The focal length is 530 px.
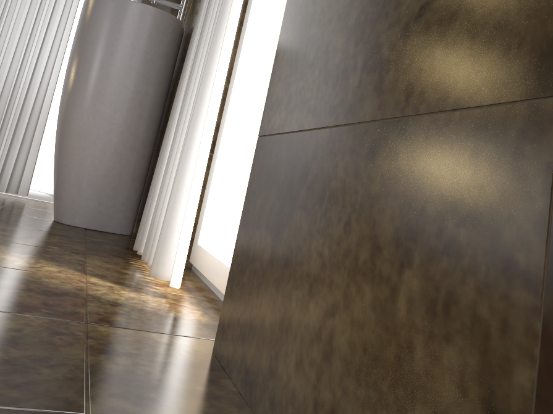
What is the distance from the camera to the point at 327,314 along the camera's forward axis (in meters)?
0.59

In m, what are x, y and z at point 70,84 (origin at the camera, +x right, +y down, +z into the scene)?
(-0.81, -0.47, 2.03)

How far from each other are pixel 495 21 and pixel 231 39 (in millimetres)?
919

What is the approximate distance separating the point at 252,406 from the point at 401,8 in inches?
20.3

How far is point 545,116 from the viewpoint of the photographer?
35 cm

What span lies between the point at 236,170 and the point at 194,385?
1.04 m

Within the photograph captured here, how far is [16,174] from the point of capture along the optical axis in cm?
261

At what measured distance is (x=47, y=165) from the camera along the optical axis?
4992mm

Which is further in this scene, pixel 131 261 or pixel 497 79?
pixel 131 261

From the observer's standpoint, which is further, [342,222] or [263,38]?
[263,38]

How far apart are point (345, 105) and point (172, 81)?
179 cm

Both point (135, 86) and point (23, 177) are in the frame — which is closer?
point (135, 86)

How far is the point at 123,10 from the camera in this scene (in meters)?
1.97

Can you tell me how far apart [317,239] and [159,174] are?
1012 mm

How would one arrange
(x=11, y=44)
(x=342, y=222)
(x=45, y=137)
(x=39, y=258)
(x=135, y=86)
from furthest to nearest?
(x=45, y=137), (x=11, y=44), (x=135, y=86), (x=39, y=258), (x=342, y=222)

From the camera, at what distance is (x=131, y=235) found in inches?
87.4

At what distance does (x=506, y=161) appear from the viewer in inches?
14.9

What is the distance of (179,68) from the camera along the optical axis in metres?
2.17

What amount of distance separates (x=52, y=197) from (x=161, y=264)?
2593 millimetres

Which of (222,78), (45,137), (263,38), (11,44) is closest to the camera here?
(222,78)

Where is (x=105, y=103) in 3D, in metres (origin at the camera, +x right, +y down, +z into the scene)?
(-0.66, -0.39, 2.00)

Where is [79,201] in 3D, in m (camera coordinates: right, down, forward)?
(-0.76, -0.02, 2.08)

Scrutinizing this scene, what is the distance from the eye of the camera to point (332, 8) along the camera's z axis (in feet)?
2.35
